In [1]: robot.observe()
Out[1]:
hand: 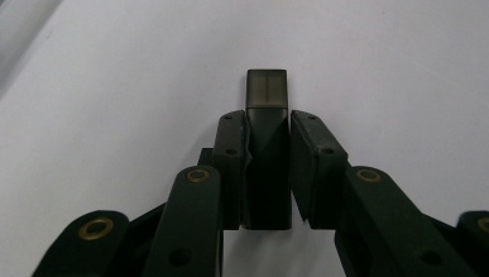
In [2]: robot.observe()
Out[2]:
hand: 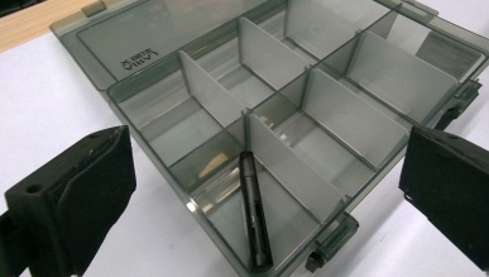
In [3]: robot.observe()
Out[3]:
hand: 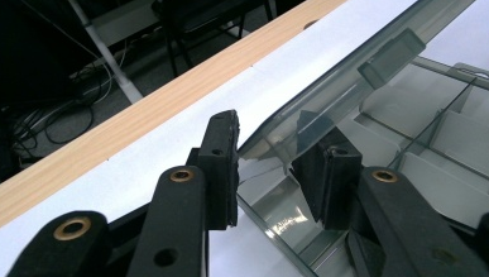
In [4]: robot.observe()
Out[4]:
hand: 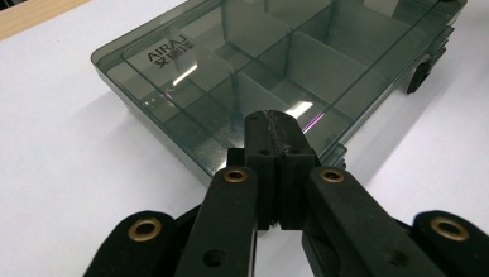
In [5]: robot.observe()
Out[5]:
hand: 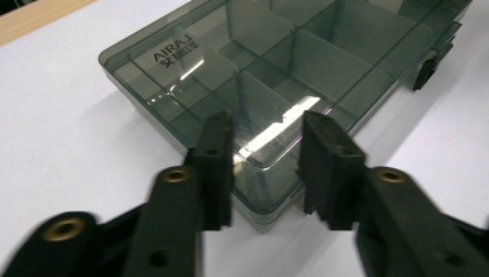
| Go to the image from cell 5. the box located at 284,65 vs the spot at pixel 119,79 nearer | The spot at pixel 119,79 |
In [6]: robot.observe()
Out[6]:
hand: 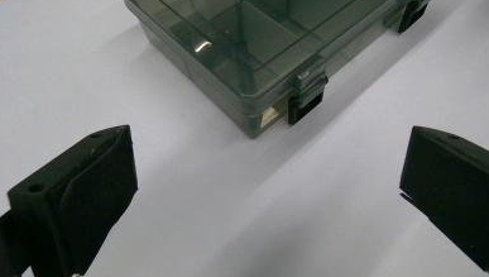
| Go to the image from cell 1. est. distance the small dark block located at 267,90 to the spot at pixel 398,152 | 63 millimetres |
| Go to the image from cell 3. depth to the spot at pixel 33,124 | 1558 millimetres |
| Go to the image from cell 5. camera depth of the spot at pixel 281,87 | 193 millimetres |
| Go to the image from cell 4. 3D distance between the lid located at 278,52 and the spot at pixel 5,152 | 185 millimetres |
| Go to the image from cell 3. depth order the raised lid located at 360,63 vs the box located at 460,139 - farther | The box |
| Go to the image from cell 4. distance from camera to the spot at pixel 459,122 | 174 millimetres |
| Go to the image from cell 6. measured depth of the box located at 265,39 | 152 millimetres |
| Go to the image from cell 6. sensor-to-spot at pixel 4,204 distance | 162 millimetres |
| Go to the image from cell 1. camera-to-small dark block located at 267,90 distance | 97 millimetres |
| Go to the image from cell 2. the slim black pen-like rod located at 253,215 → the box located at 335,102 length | 79 millimetres |
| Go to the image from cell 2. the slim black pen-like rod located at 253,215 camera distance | 140 millimetres |
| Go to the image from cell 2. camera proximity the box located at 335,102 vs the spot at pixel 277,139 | The spot at pixel 277,139 |
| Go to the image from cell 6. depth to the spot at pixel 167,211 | 154 millimetres |
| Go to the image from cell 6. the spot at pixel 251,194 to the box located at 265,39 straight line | 87 millimetres |
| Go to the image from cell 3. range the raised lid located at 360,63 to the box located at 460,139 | 159 millimetres |
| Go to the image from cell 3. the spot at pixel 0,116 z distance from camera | 1516 millimetres |
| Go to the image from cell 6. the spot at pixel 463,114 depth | 170 millimetres |
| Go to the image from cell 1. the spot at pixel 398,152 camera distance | 114 millimetres |
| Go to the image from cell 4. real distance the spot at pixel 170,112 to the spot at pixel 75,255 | 88 millimetres |
